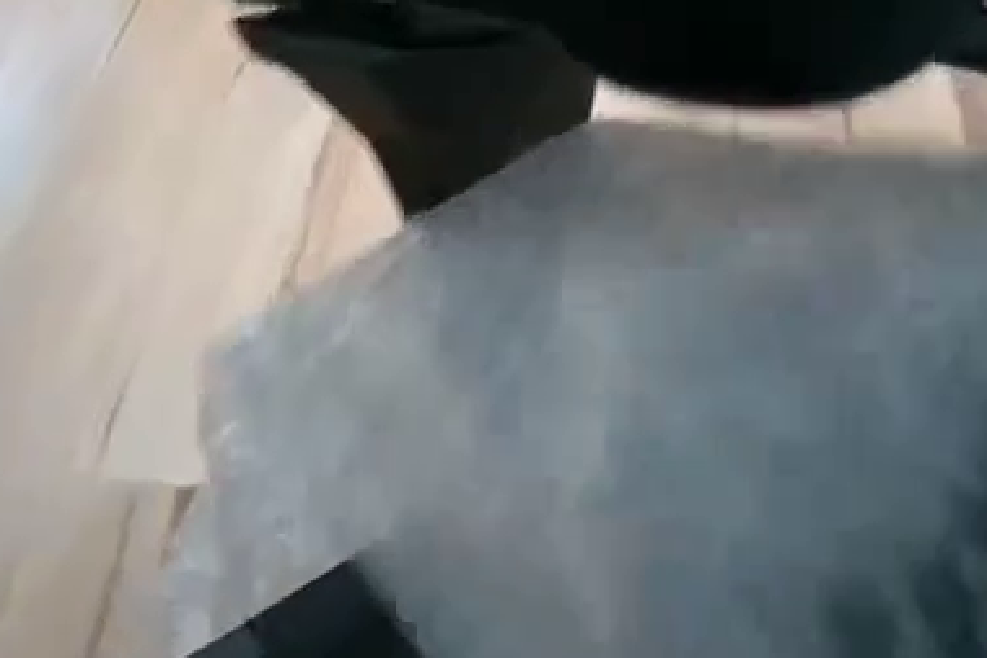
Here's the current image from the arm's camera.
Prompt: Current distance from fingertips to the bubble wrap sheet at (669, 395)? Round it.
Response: 3 cm

